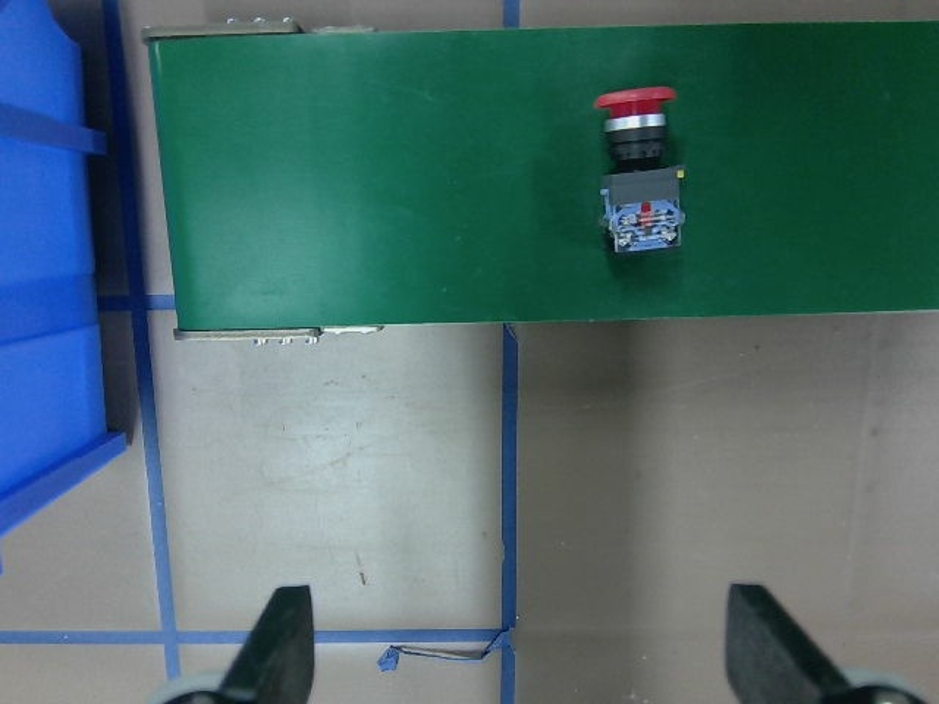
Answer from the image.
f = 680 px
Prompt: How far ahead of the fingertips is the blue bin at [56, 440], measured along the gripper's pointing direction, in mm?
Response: About 227 millimeters.

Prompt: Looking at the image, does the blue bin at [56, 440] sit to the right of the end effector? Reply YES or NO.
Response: NO.

